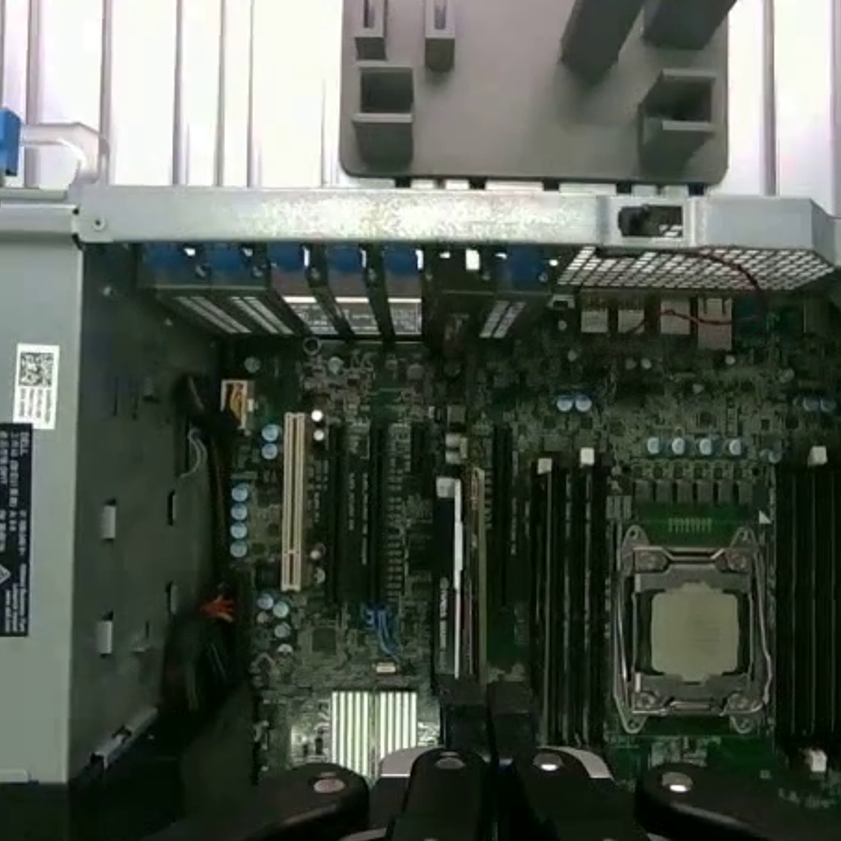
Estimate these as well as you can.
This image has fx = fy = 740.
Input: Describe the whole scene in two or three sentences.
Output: This is a view into an open desktop computer or workstation case, with a green circuit board full of slots and small components. A row of blue-tabbed slot covers runs along a metal bar, and a grey plastic panel sits beyond it. Black gripper fingers reach in from the bottom edge of the photo.
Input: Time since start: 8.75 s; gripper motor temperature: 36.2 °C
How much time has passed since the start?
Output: 8.75 s have passed since the start.
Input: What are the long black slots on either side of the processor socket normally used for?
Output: They are normally used to hold the computer's memory modules.
Input: need width of the processor at column 698, row 626
Output: around 44 millimetres
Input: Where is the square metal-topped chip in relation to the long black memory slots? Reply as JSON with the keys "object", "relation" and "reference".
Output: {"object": "square metal-topped chip", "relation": "between", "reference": "two groups of long black memory slots"}
